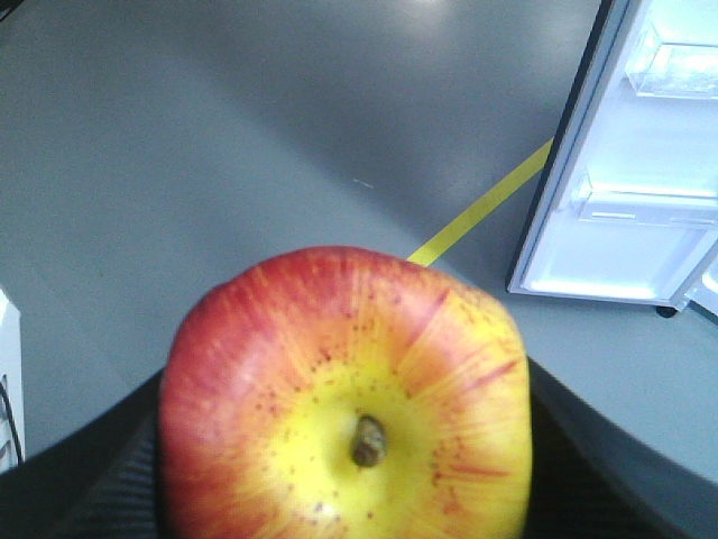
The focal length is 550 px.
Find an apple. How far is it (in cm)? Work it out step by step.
Location: (344, 392)
Opposite edges: (160, 392), (528, 392)
Size in pixels = 528 − 160 = 368 px
Actual size ≈ 6.3 cm
Depth = focal length × actual size ÷ size in pixels = 550 × 6.3 ÷ 368 = 9.4 cm
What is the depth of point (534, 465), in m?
0.094
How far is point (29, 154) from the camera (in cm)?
177.2
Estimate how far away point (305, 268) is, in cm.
10.8
